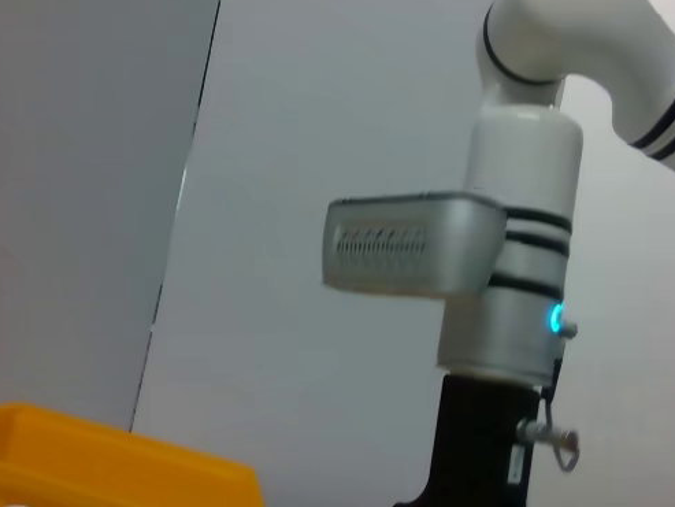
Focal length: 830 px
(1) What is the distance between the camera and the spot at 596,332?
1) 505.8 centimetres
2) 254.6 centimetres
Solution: 2)
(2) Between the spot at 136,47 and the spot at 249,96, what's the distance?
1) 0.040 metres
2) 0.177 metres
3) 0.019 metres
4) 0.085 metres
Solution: 2)
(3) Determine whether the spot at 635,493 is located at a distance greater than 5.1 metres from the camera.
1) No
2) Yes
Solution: 1)
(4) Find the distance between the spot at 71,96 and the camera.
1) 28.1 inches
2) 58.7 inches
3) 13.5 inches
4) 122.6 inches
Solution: 1)
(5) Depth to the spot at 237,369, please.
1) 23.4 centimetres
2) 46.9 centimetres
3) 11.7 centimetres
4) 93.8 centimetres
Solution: 4)
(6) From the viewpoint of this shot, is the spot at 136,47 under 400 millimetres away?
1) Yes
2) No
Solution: 2)
